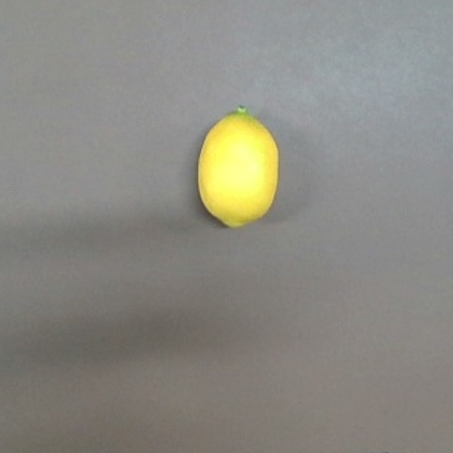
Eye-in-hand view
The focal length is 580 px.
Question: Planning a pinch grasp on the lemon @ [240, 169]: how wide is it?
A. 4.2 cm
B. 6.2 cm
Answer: B

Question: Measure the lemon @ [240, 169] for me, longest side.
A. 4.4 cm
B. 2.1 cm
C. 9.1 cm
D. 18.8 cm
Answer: C

